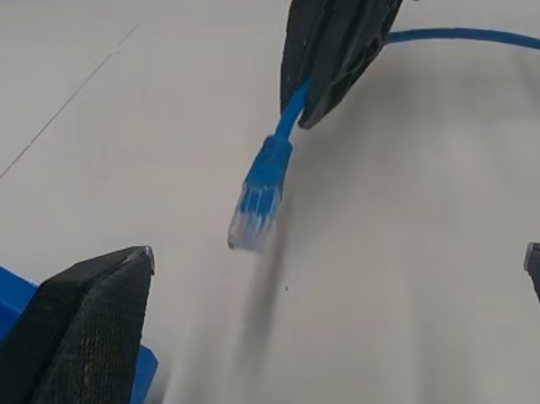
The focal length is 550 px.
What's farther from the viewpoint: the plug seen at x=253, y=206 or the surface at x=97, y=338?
The plug seen at x=253, y=206.
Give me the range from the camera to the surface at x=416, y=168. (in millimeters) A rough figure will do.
284 mm.
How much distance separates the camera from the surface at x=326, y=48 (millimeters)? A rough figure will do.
189 mm.
